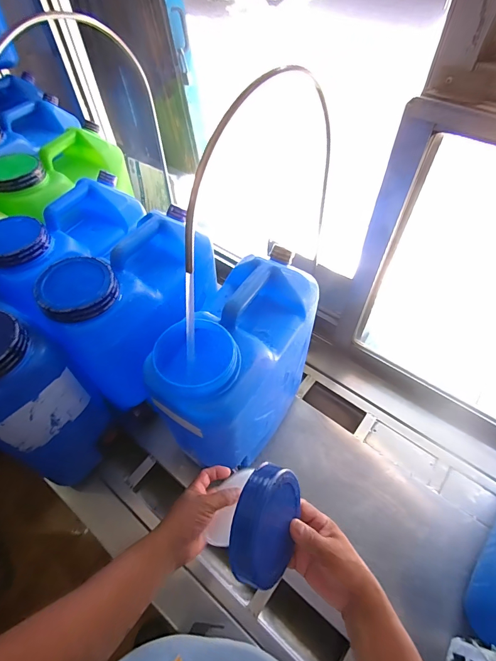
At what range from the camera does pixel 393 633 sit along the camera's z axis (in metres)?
0.363

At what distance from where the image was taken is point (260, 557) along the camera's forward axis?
1.129 feet

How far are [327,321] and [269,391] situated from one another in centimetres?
45.6

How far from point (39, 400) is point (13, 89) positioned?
1.170m

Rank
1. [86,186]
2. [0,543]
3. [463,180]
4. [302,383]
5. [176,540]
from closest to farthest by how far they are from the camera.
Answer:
[176,540]
[86,186]
[302,383]
[463,180]
[0,543]

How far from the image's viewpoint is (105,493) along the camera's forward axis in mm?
777

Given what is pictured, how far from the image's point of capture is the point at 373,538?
2.361ft

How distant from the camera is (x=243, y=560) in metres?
0.340

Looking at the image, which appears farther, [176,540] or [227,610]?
[227,610]

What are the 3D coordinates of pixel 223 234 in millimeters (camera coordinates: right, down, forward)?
(-111, -429, 1564)

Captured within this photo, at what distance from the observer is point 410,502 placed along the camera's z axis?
749 mm

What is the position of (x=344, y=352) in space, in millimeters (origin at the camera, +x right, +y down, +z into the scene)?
(264, 61, 956)

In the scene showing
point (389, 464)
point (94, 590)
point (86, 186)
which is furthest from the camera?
point (389, 464)

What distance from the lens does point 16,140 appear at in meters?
0.935

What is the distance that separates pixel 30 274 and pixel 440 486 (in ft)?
3.059

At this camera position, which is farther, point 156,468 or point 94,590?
point 156,468

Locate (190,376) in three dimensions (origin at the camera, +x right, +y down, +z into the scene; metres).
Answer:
(-0.084, 0.068, 0.512)

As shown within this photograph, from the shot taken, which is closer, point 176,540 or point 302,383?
point 176,540

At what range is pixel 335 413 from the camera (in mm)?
870

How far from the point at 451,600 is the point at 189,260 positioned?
771mm

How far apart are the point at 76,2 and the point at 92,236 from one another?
51.45 inches

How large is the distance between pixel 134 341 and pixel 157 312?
72 mm

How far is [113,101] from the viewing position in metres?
1.563
